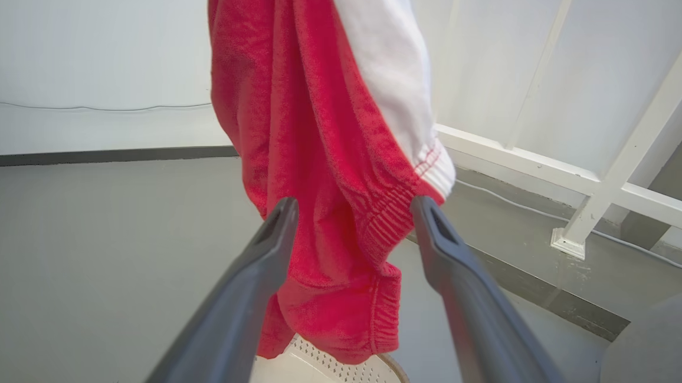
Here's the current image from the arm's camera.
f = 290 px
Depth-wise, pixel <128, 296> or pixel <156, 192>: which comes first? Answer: Pixel <128, 296>, it seems.
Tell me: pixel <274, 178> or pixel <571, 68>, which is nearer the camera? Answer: Pixel <274, 178> is in front.
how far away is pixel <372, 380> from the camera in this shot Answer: It's 438 mm away.
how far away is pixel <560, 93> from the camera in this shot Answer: 747 mm, roughly.
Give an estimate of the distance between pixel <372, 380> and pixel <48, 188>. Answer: My estimate is 1057 mm.
